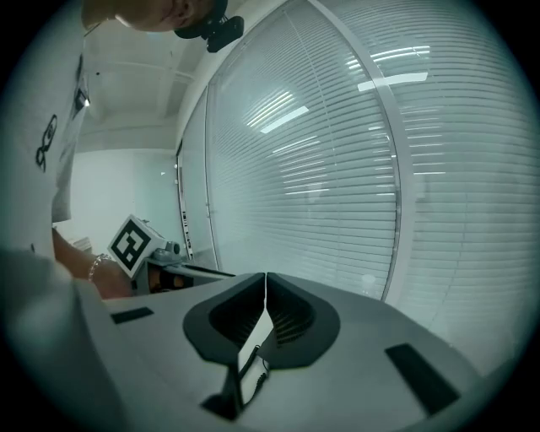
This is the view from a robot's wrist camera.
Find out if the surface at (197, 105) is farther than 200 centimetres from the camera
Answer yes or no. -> No.
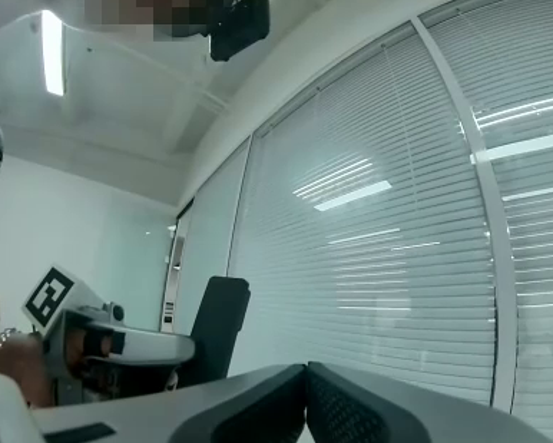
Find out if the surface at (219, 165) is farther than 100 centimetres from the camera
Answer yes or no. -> Yes.
